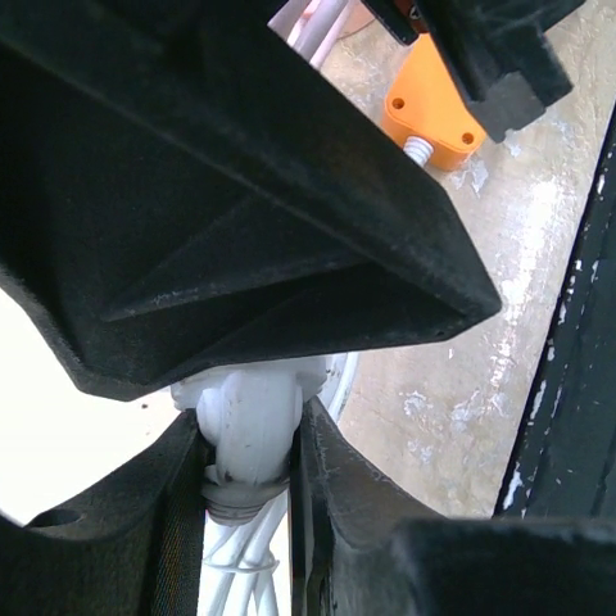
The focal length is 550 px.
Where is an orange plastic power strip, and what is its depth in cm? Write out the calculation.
Position in the image: (425, 114)
Edges: (400, 72), (456, 168)
Size in the image = sqrt((456 - 400)**2 + (168 - 72)**2) = 111 px
Real size ~ 5.4 cm
Depth = focal length * real size / size in the image = 550 * 5.4 / 111 = 26.8 cm
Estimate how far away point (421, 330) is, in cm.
7.0
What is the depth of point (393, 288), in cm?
7.2
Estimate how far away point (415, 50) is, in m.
0.264
